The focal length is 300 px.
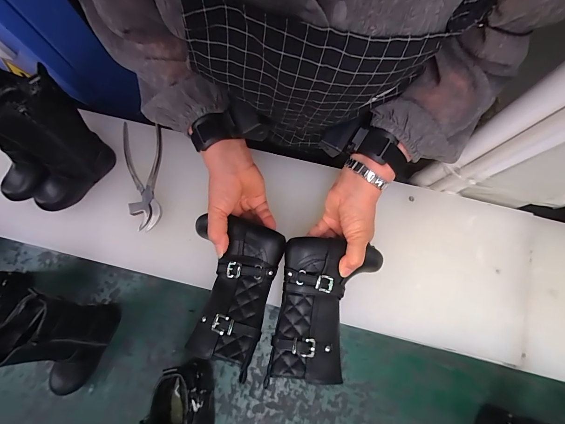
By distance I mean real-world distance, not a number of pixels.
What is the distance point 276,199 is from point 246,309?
207mm

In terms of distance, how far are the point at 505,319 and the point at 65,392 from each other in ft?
2.218

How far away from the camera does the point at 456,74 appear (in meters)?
0.313

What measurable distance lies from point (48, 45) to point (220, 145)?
0.334m

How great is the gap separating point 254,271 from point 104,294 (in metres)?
0.317

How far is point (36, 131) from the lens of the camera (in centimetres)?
37.2

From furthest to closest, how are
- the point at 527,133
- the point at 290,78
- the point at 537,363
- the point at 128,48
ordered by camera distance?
the point at 537,363
the point at 128,48
the point at 527,133
the point at 290,78

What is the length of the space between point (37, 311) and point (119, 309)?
5.72 inches

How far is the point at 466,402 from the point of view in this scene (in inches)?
18.27

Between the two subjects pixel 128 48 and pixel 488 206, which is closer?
pixel 128 48

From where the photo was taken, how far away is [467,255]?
1.556 feet

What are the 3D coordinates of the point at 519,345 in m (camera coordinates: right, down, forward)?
(0.350, 0.198, 0.444)

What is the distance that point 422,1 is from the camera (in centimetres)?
19.1

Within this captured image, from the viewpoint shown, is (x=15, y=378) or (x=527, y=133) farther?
(x=15, y=378)

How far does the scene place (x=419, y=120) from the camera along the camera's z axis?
0.327 m

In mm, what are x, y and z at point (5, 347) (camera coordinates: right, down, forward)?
(-335, 164, 363)

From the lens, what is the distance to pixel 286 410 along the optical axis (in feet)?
1.527

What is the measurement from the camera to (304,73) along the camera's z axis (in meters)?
0.245

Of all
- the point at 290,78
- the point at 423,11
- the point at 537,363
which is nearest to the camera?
the point at 423,11

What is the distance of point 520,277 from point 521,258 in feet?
0.103

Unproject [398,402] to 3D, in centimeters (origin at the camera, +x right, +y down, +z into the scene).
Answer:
(18.2, 29.7, 46.9)

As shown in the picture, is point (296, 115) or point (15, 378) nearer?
point (296, 115)

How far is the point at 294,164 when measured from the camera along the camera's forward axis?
0.511 metres
